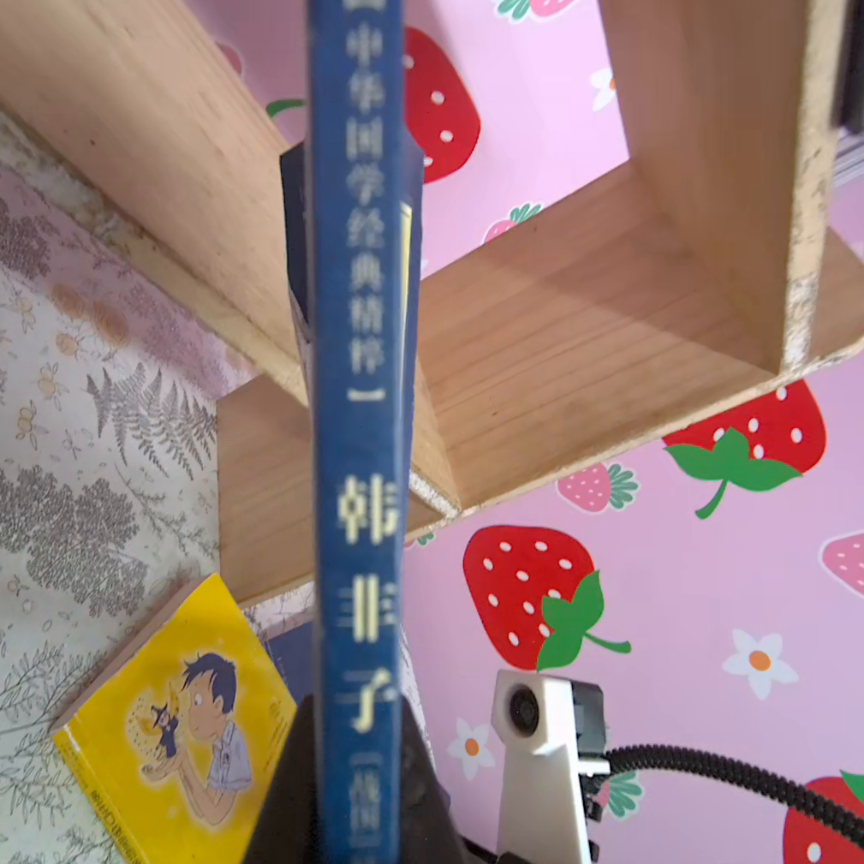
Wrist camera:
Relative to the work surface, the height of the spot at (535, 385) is 11.5 in.
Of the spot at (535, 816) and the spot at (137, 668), the spot at (137, 668) is lower.
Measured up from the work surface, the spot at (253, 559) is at 1.4 in.
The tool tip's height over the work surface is 10.4 in.
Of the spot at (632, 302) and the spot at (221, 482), the spot at (632, 302) is higher.
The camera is 12.5 in above the work surface.
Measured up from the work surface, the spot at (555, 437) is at 11.4 in.
